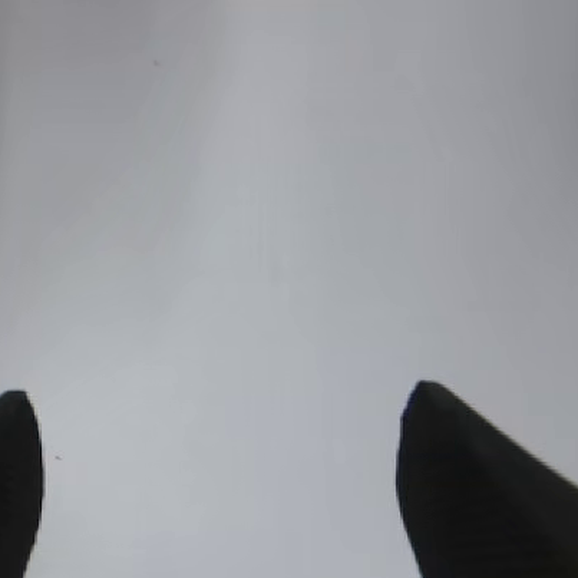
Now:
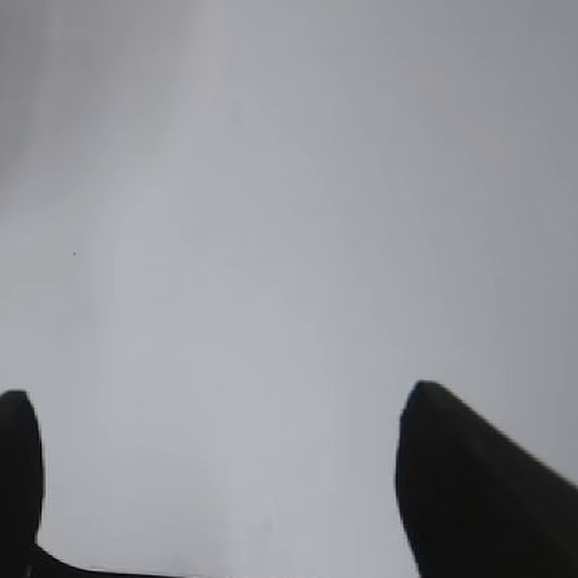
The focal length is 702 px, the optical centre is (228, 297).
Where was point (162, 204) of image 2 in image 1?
[168, 387]
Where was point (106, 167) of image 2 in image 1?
[90, 333]
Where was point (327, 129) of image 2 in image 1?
[397, 286]
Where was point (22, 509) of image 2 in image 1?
on the gripper
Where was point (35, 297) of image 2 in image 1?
hidden
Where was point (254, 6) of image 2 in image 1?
[296, 83]
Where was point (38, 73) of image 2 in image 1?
out of view
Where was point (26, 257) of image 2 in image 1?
out of view
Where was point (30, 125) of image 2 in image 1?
out of view
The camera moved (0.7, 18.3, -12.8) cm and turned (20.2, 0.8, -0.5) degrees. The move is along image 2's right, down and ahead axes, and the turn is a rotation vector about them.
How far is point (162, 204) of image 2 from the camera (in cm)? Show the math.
In image 1: (168, 387)
Lens distortion: small
With the camera's turn undone = (168, 387) rotated by (-20.2, -0.8, 0.5) degrees = (148, 662)
Parallax in y = 662 − 204 = 458 px
Pixels from centre = 662 − 297 = 365 px
Depth = (focal length × move down − pixels from centre × move ahead) ÷ parallax = (702 × 18.3 − 365 × (-12.8)) ÷ 458 = (12846.6 − (-4672)) ÷ 458 = 17518.6 ÷ 458 = 38.3 cm
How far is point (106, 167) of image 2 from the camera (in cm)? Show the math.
In image 1: (90, 333)
Lens distortion: small
With the camera's turn undone = (90, 333) rotated by (-20.2, -0.8, 0.5) degrees = (66, 596)
Parallax in y = 596 − 167 = 429 px
Pixels from centre = 596 − 297 = 299 px
Depth = (focal length × move down − pixels from centre × move ahead) ÷ parallax = (702 × 18.3 − 299 × (-12.8)) ÷ 429 = (12846.6 − (-3827.2)) ÷ 429 = 16673.8 ÷ 429 = 38.9 cm
